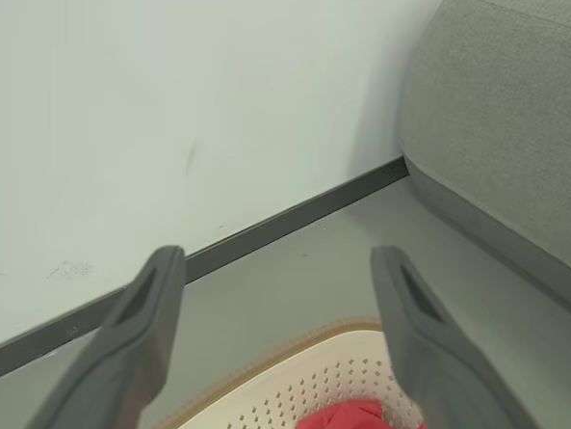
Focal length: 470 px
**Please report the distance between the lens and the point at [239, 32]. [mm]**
Around 487 millimeters

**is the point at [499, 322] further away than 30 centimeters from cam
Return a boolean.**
True

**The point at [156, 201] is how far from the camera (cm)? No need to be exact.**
Around 56 centimeters

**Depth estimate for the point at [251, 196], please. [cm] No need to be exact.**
Around 64 centimeters

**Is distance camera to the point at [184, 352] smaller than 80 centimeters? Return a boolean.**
True

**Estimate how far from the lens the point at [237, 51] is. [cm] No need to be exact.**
Around 50 centimeters

